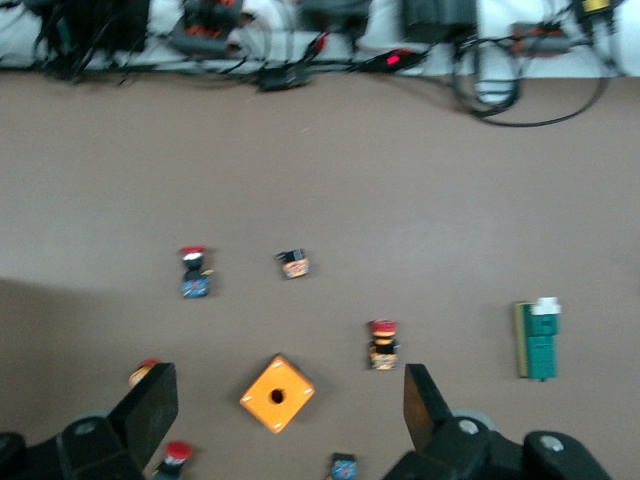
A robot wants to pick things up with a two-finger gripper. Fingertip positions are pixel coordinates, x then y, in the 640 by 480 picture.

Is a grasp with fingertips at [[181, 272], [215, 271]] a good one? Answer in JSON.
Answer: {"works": true}

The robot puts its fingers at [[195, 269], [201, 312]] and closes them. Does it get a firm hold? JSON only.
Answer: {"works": false, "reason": "finger_hits_object"}

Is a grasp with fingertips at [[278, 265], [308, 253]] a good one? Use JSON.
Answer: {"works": true}

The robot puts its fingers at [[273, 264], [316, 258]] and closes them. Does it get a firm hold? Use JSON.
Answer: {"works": true}

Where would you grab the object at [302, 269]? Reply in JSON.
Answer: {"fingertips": [[278, 268], [312, 259]]}

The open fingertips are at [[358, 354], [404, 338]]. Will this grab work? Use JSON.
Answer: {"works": true}

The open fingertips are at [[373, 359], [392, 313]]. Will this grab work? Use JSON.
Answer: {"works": false, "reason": "finger_hits_object"}

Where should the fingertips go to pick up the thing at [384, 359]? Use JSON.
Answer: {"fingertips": [[364, 342], [400, 344]]}

